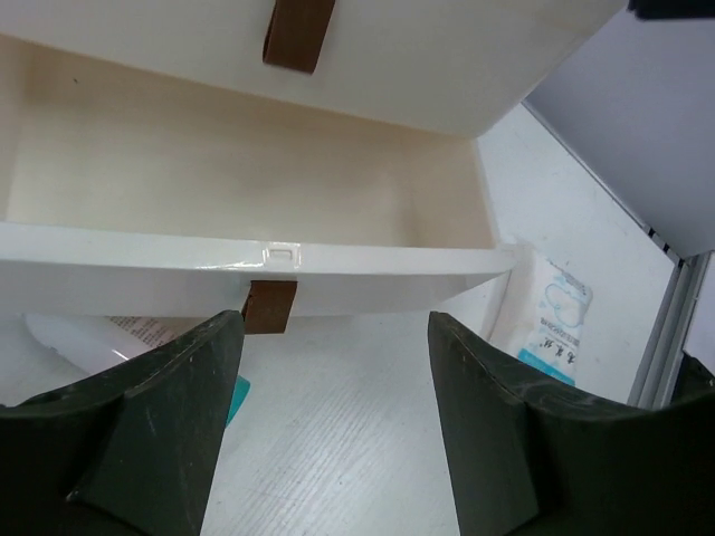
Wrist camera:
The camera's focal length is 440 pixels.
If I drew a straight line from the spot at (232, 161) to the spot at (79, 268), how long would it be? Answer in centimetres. 12.5
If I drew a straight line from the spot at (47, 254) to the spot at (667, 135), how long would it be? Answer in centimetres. 65.4
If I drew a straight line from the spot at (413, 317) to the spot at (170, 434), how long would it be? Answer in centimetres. 29.9
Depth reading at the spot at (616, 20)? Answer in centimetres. 49.7
